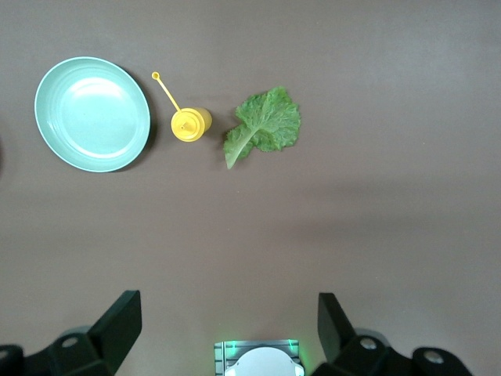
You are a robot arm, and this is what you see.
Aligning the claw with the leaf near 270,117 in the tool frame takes 5 centimetres to the right and 14 centimetres up.
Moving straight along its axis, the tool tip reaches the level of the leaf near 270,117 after 41 centimetres.
